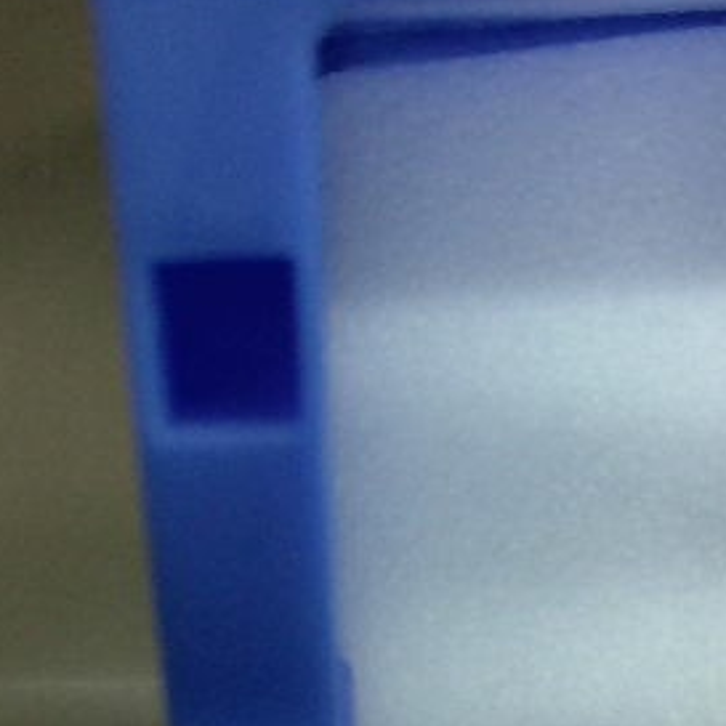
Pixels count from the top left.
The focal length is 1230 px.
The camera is 20.5 centimeters above the table.
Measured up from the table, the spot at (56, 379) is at 0.0 centimeters.
